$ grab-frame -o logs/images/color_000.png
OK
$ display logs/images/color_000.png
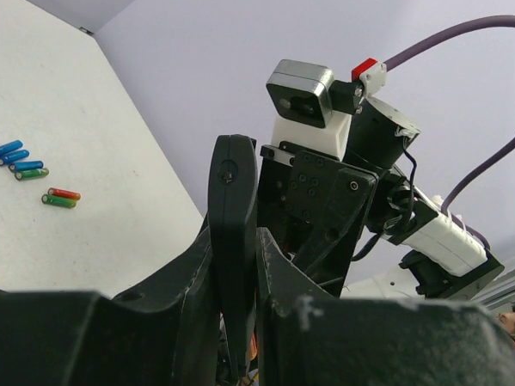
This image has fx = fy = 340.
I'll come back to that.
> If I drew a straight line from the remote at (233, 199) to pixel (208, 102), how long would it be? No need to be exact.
31 inches
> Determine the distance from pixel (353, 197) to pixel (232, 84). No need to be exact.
26 inches
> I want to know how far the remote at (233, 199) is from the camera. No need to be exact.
4 inches
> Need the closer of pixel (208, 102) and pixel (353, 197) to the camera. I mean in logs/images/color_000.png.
Pixel (353, 197)
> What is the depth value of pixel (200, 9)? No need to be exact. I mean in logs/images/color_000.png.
32 inches
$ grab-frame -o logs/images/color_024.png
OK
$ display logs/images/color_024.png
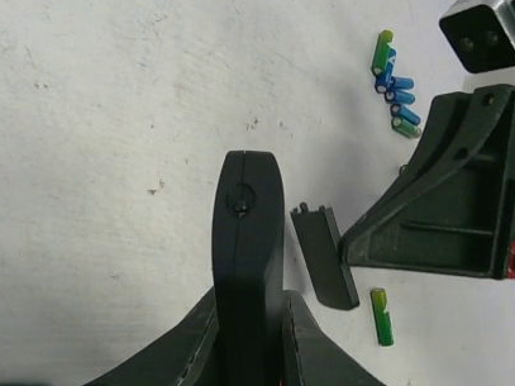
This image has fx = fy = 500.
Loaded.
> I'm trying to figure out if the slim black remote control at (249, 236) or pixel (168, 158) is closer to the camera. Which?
The slim black remote control at (249, 236)
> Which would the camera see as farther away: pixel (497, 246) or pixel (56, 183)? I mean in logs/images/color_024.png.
Pixel (497, 246)
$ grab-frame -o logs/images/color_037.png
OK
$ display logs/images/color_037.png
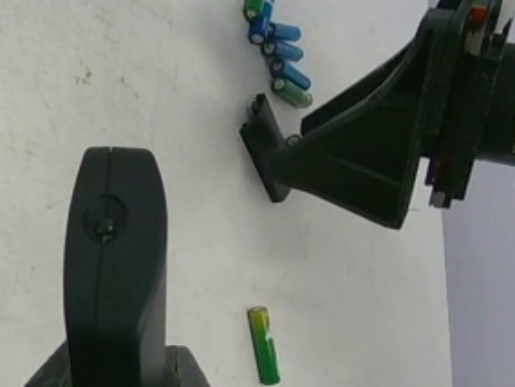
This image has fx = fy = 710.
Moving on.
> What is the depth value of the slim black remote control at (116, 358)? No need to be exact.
3 inches
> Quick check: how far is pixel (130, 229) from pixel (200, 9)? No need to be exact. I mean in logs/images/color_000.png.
23 inches
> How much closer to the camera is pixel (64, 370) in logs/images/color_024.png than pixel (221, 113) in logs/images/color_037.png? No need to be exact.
9 inches
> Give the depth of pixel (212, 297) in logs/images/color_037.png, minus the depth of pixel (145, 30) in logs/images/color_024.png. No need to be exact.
5 inches
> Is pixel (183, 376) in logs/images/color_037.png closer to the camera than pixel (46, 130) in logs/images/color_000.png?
Yes
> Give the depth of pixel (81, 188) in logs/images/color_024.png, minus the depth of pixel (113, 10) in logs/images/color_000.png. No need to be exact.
-25 inches
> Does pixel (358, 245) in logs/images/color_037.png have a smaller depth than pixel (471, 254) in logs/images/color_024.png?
No
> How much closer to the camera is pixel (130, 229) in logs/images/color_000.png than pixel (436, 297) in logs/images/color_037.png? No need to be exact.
10 inches
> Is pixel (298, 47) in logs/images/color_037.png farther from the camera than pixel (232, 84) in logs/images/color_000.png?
No
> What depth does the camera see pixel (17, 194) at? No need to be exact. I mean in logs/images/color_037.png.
10 inches
